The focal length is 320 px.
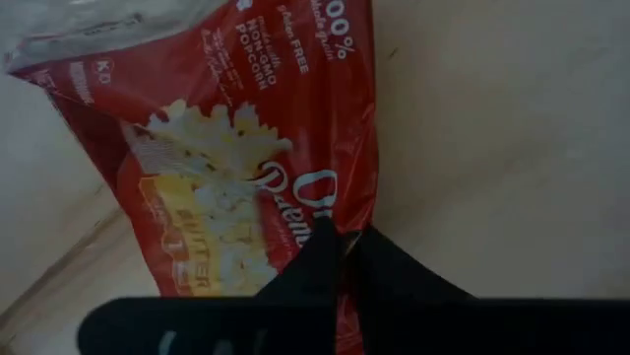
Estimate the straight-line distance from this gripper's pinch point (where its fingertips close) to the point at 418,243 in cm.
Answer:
4.0

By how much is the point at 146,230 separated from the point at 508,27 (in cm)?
14.7

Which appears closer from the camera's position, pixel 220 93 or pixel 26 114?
pixel 220 93

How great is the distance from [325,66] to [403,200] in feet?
0.198

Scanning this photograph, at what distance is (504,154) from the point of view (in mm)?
115

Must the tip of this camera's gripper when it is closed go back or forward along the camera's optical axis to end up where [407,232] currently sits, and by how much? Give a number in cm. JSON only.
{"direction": "forward", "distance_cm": 2.2}

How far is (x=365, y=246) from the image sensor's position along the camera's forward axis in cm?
8.4

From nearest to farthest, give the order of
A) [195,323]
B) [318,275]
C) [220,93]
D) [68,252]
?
[195,323] < [318,275] < [220,93] < [68,252]

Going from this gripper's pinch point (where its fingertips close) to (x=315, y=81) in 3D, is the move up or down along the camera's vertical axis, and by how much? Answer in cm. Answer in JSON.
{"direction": "up", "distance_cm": 5.0}

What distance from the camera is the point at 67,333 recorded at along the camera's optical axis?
0.179m

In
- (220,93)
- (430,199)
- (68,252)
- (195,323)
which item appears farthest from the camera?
(68,252)

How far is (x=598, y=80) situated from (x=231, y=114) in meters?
0.120

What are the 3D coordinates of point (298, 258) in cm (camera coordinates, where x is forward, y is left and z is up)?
(7.5, 0.4, -1.8)

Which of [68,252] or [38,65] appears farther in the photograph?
[68,252]

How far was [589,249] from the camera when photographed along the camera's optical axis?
122 millimetres

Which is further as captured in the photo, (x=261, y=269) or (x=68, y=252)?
(x=68, y=252)

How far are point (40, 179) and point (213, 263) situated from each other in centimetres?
9.3

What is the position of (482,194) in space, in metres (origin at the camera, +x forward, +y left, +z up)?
(0.122, -0.063, -0.005)

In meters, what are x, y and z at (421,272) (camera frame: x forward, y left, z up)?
(0.069, -0.023, -0.020)

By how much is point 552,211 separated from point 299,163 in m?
0.098

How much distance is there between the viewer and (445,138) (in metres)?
0.116

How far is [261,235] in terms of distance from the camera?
11.8 cm

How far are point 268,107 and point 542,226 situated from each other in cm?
11.3

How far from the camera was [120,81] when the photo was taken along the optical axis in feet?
0.356

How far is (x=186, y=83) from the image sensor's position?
10.4 centimetres

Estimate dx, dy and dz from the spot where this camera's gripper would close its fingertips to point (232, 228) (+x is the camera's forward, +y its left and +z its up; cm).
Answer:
(1.0, 4.2, 0.1)

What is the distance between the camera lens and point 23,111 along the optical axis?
5.21 inches
